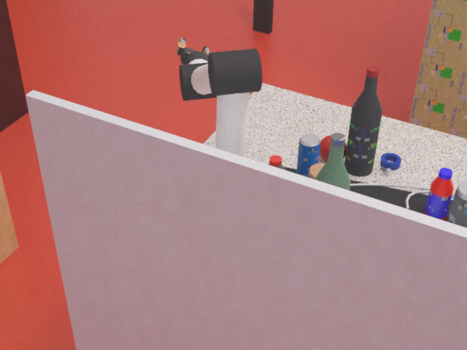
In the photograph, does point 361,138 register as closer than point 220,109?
No

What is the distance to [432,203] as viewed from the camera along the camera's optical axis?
168.5cm

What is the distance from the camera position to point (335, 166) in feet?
4.91

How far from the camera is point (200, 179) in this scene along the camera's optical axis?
1.16 metres

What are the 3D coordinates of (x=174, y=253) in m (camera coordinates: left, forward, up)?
(0.110, 1.303, -0.145)

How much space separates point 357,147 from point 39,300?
1.25 metres

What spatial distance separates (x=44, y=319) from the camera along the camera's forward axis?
2.35 meters

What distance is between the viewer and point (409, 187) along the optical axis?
5.959 ft

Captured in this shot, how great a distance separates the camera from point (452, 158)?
1.92 m

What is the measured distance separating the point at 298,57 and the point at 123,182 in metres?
2.67

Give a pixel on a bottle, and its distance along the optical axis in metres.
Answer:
[440, 195], 1.658 metres

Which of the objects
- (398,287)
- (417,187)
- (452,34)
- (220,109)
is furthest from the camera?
(452,34)

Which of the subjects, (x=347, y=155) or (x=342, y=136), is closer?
(x=342, y=136)

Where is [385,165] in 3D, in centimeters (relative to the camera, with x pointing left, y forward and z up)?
(-40.3, 187.4, 2.4)

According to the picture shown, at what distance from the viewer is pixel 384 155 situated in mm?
1896

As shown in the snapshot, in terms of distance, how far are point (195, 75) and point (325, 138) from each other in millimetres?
460

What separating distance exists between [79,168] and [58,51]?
268.0 cm

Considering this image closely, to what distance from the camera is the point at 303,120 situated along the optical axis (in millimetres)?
2060
